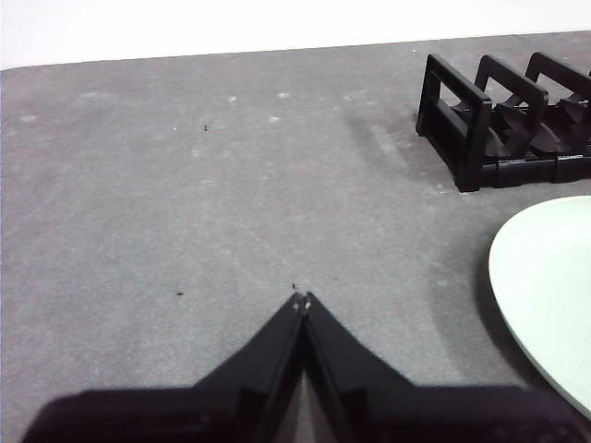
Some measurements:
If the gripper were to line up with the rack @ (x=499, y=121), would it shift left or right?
Right.
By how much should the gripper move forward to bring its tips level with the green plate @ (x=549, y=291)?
10.5 cm.
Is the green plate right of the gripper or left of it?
Right.
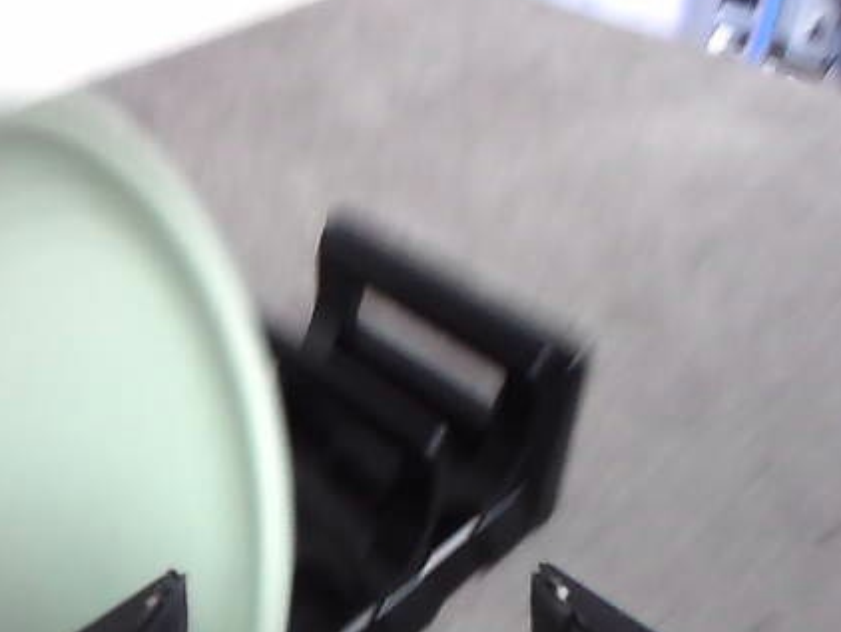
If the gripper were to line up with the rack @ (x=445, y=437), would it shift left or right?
Right.
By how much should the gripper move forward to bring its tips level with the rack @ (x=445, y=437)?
13.4 cm.
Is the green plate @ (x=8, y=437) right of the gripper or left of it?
Left.
